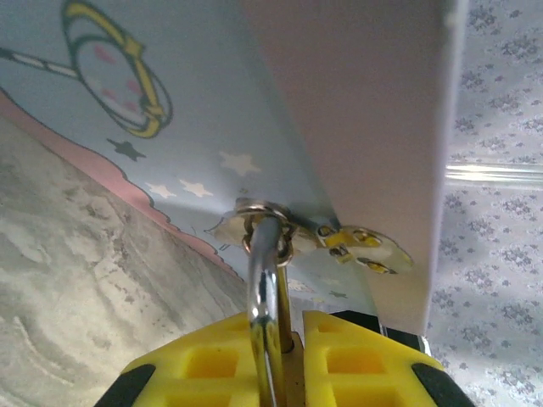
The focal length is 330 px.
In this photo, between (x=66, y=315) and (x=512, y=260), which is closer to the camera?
(x=66, y=315)

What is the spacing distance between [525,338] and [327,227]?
0.72 meters

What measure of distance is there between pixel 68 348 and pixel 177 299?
3.6 centimetres

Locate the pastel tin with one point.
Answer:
[153,160]

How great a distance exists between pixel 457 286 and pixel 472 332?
0.09 metres

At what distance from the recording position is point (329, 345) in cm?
7.0

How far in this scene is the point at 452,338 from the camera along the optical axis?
0.63m

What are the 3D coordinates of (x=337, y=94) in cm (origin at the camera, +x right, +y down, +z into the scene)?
(0.7, -1.3, 3.9)

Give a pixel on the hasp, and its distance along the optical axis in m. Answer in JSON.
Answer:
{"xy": [339, 242], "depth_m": 0.073}

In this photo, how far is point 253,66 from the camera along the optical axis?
1.53 inches

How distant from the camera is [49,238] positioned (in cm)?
7.1

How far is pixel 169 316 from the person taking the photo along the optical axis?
0.350ft

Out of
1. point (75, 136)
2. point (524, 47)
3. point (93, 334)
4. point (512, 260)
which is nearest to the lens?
point (75, 136)

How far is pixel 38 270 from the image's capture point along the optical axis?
70mm

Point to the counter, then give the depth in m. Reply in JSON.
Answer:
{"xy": [76, 281], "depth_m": 0.078}

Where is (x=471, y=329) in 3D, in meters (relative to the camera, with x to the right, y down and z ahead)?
(0.373, 0.239, 0.629)

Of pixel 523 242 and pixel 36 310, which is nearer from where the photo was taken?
pixel 36 310

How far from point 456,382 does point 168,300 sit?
0.66m

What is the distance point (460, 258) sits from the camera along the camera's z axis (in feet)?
2.29

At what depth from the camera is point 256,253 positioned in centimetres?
6.1
